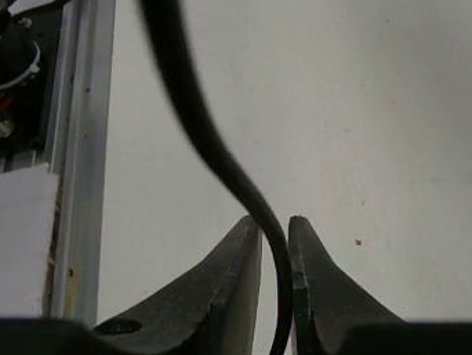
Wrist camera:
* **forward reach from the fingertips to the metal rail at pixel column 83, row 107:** 288 millimeters
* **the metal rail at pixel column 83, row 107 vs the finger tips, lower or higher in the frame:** Higher
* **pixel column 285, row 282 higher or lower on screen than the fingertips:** Lower
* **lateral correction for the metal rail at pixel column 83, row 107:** Left
